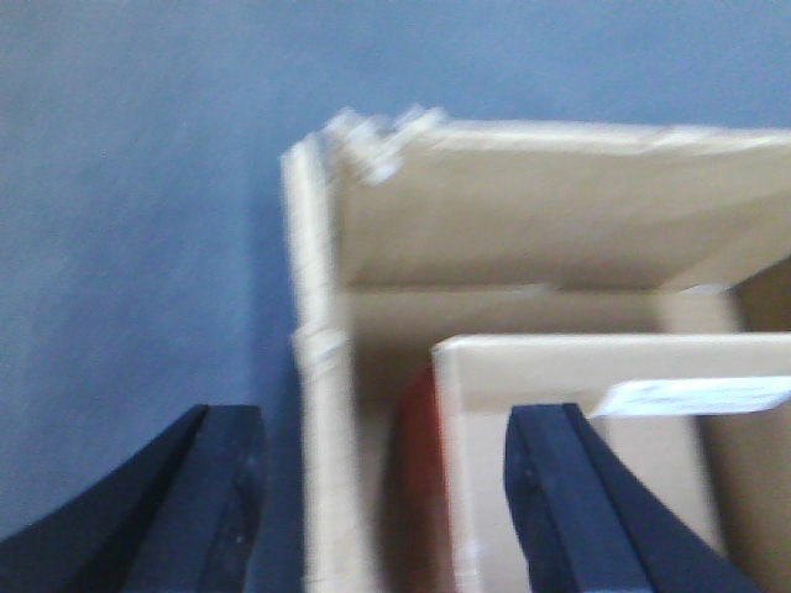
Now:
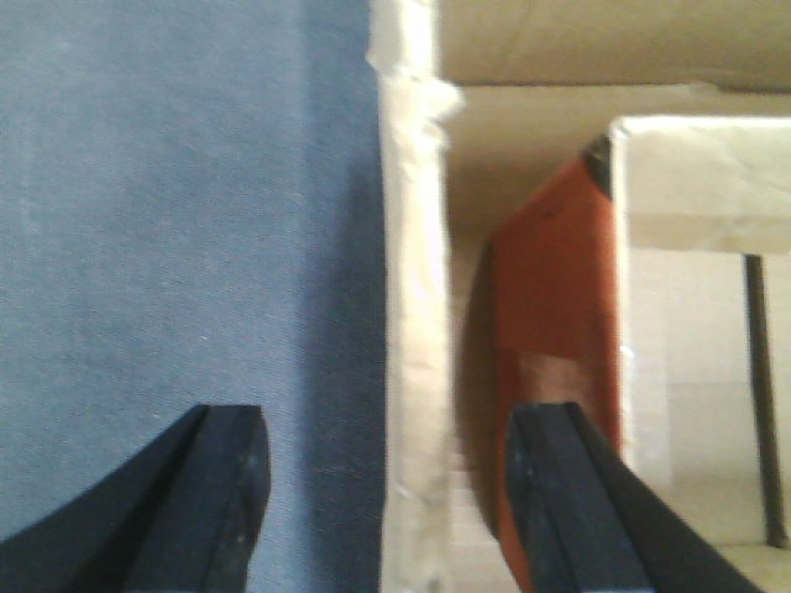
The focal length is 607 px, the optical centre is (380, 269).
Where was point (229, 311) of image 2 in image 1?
hidden
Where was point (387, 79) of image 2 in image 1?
[299, 334]
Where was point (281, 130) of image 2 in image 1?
[231, 326]
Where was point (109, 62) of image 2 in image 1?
[93, 279]
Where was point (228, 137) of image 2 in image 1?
[188, 334]
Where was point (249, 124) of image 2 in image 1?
[205, 322]
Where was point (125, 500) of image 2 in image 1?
on the gripper
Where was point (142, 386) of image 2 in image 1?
hidden
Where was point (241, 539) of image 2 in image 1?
on the gripper
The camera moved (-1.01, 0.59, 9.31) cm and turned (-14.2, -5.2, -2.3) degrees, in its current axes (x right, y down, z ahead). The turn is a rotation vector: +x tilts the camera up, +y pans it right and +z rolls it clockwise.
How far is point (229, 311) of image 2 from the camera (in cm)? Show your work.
Same point in image 1: hidden, so can't triangulate
Depth ≈ 30.7 cm
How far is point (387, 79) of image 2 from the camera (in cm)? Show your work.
Same point in image 1: (299, 334)
Lens distortion: small
Without the rotation = (299, 334) rotated by (14.2, 5.2, 2.3) degrees = (355, 181)
Parallax in y = 181 - 79 = 102 px
Pixels from centre = 181 - 269 = -88 px
Depth = (focal length · move down - pixels from centre · move ahead) / parallax = (607 · 0.59 - (-88) · 9.31) / 102 = (358.13 - (-819.28)) / 102 = 1177.41 / 102 = 11.5 cm
